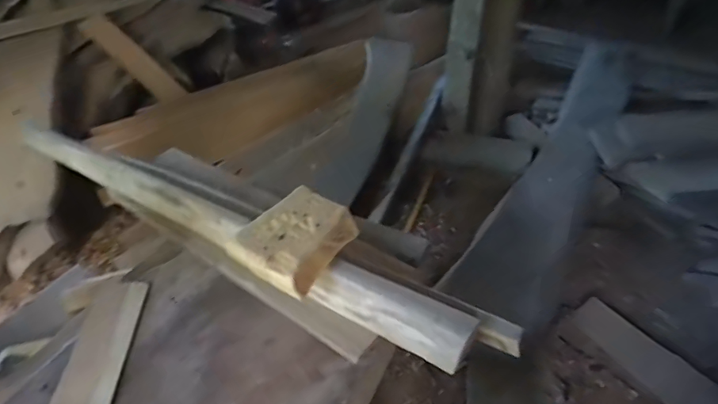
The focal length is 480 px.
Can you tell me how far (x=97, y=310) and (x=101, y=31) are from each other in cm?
184.1

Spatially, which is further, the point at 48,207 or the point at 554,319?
the point at 48,207

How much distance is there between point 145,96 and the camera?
223.6 cm

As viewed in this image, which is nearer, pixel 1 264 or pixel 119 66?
pixel 1 264

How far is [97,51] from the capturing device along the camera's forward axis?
6.805ft

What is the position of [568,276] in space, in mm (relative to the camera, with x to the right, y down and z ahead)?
(664, 237, 1506)

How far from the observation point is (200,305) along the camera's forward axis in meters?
0.61

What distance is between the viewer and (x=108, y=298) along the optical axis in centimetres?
63.6

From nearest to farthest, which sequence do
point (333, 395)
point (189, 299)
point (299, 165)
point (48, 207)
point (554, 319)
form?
point (333, 395)
point (189, 299)
point (554, 319)
point (48, 207)
point (299, 165)

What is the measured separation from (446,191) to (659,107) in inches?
42.89

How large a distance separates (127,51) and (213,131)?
0.53 metres

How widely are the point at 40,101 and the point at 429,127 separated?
1.54 meters

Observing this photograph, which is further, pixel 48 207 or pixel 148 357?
pixel 48 207

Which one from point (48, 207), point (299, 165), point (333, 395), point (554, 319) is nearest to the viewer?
point (333, 395)

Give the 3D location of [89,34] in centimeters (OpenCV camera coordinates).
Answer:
(-116.6, -72.7, 206.0)

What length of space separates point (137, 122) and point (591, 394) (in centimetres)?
189.3

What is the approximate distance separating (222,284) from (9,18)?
79.00 inches

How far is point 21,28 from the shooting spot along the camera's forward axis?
196.9 cm

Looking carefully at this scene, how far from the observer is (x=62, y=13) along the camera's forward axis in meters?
2.18

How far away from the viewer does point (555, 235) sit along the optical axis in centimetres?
155.7

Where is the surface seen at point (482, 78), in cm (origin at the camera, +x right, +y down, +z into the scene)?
(53.4, -53.8, 206.0)

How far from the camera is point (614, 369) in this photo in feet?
4.28

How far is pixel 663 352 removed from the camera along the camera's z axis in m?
1.28
